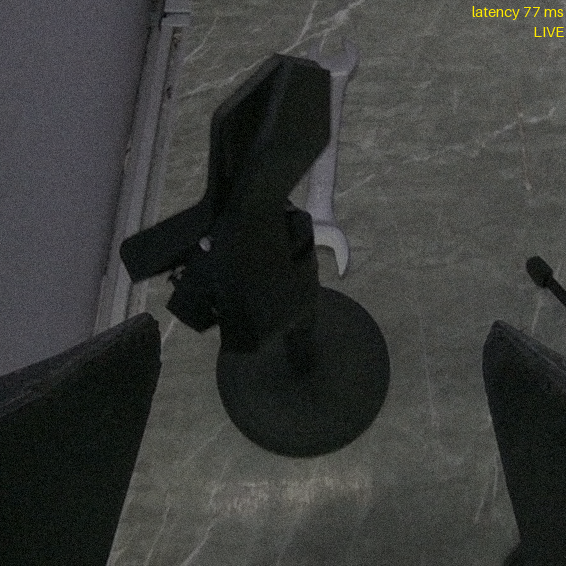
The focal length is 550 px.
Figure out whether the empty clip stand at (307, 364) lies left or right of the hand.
Left.
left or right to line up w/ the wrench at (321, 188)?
Left.
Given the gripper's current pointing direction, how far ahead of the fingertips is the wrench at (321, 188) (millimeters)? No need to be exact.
Around 222 millimeters.
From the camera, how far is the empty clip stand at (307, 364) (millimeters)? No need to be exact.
Around 332 millimeters.
